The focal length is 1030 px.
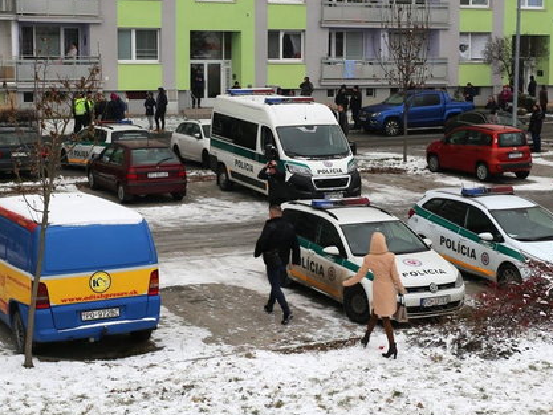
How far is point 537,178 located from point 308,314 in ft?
51.6

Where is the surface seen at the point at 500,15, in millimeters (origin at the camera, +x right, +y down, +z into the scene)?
(11594, -9966, 52131)

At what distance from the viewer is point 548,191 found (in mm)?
27113

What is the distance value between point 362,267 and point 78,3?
32.4 m

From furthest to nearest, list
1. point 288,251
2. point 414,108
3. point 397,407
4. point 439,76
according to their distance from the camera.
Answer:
point 439,76
point 414,108
point 288,251
point 397,407

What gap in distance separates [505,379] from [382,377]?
148cm

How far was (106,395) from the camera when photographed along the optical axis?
11801 mm

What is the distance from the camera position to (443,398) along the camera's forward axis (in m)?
11.5

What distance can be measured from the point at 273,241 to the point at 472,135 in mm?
15041

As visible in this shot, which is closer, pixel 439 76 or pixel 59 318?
pixel 59 318

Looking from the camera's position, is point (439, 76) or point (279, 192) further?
point (439, 76)

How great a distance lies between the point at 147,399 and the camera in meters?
11.7

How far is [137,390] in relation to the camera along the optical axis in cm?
1195

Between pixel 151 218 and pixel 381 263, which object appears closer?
pixel 381 263

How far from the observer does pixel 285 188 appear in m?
23.8

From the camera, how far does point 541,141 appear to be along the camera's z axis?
3834 cm

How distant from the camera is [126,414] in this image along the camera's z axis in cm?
1124

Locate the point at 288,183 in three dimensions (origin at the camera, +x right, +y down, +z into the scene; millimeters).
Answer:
(281, -553, 23730)

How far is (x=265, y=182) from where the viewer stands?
2519 centimetres

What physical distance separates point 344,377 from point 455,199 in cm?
657

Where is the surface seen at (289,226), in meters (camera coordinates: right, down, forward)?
(0.20, 0.28, 15.49)

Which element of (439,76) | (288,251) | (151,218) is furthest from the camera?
(439,76)

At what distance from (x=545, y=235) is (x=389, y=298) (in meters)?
5.08
